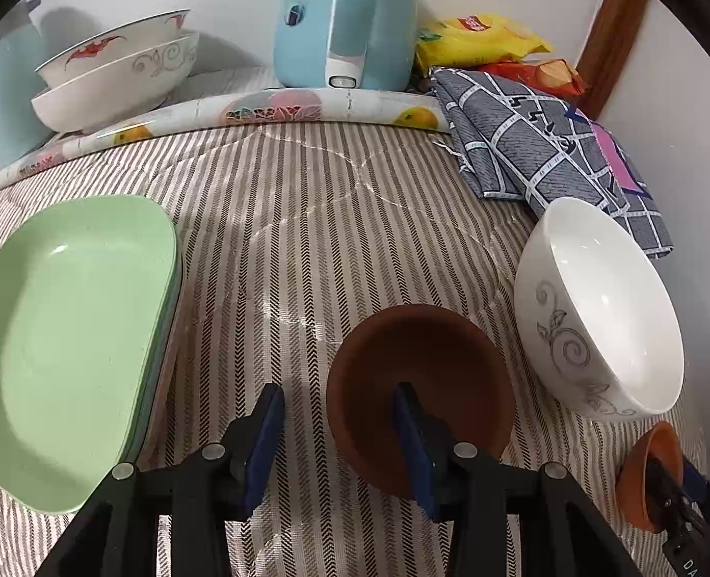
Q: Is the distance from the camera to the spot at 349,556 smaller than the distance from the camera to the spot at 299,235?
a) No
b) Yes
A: b
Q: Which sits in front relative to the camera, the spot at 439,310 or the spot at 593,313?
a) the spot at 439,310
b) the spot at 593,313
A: a
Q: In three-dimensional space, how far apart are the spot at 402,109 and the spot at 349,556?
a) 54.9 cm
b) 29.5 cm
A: b
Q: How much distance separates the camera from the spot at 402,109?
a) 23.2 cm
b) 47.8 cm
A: a
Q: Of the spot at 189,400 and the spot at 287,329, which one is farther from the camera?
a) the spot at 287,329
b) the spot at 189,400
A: a
